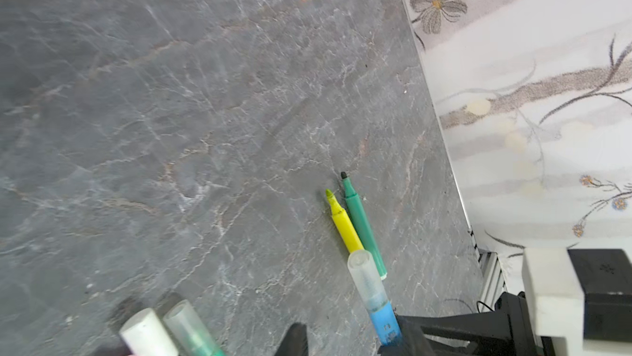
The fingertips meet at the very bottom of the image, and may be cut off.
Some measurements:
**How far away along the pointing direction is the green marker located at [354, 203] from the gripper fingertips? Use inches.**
about 8.5 in

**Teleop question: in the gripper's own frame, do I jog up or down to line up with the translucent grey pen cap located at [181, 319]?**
down

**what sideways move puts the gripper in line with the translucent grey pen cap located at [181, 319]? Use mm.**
left by 105 mm

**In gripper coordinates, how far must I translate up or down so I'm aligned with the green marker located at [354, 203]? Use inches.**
down by 4.1 in

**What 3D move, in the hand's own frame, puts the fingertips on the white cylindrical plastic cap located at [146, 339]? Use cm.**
left by 11.5 cm, down by 7.5 cm and forward by 5.4 cm

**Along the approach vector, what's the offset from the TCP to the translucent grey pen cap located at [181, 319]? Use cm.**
about 7.0 cm

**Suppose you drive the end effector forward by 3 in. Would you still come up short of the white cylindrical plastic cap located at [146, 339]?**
no

